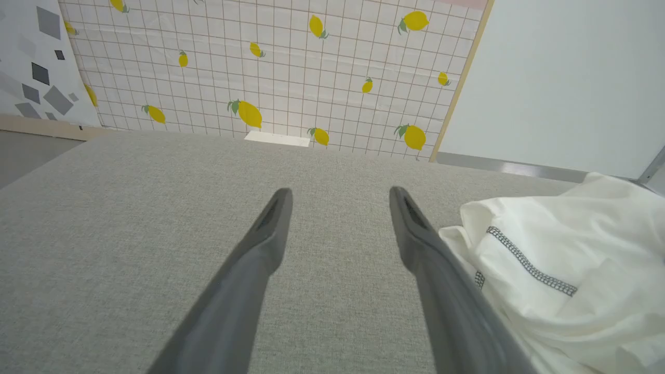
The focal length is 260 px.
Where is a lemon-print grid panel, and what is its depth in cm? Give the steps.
Pixel: (270, 68)
Opposite edges: (83, 80), (458, 80)
Size in the image = 458 - 83 = 375 px
Real size: about 126.5 cm
Depth = focal length * real size / size in the image = 260 * 126.5 / 375 = 87.7 cm
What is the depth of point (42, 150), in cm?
91.0
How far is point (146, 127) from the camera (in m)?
0.95
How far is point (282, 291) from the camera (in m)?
0.20
